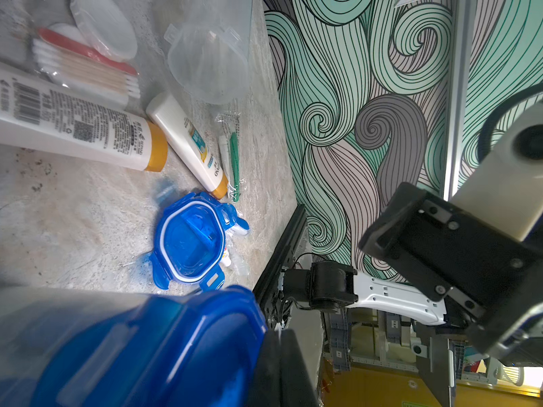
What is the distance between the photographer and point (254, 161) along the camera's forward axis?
1.331 ft

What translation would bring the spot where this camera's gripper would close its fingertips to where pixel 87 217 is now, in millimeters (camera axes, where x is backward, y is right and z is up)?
(-67, -129, 43)

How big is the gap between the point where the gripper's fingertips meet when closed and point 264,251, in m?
0.338

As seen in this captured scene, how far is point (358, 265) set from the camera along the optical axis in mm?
768

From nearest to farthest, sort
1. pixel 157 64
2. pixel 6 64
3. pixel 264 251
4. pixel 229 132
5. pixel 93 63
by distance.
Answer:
pixel 6 64 → pixel 93 63 → pixel 157 64 → pixel 229 132 → pixel 264 251

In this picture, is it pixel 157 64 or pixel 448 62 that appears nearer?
pixel 157 64

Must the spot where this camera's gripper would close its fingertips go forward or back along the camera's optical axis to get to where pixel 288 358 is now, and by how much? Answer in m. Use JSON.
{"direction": "back", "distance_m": 0.021}

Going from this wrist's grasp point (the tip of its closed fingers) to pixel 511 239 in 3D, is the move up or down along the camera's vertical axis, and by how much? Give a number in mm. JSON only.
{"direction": "up", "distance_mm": 31}

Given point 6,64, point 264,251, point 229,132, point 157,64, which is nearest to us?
point 6,64

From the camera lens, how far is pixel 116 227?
17.8 cm

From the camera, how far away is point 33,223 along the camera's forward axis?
135 millimetres

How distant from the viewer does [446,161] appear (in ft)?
1.937

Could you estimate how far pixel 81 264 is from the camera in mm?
156

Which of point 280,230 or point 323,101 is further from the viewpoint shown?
point 323,101

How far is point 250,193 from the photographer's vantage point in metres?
0.385

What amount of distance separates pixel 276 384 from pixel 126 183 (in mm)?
182

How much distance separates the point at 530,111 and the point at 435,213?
7.9cm

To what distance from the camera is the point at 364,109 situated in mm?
610

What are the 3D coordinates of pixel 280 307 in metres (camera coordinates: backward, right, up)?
(-0.446, 0.018, -0.192)

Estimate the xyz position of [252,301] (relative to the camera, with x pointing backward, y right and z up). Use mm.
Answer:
(-95, -8, -38)

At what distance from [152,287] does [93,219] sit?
7.5cm

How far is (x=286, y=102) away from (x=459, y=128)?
0.443 metres

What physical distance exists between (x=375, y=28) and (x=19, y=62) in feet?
2.106

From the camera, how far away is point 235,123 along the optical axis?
350 mm

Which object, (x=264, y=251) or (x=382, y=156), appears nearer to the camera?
(x=264, y=251)

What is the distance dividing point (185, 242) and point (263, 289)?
0.224 m

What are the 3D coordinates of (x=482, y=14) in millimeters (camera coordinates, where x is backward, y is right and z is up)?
(-483, 449, 376)
